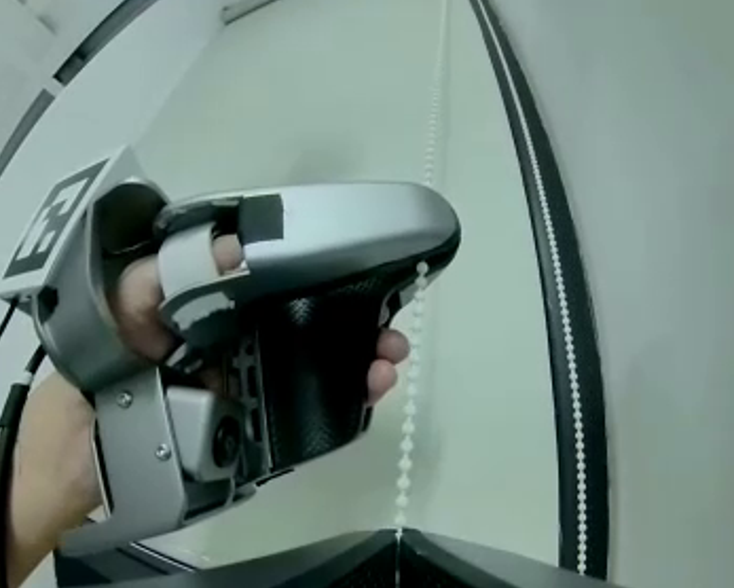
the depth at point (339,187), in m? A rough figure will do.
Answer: 0.11 meters
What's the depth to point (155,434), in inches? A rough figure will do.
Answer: 3 inches
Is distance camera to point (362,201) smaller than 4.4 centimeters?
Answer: No
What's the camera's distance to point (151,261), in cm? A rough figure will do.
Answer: 10 centimeters
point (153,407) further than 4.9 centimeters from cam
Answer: Yes
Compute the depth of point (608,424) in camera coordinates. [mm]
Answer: 171 millimeters
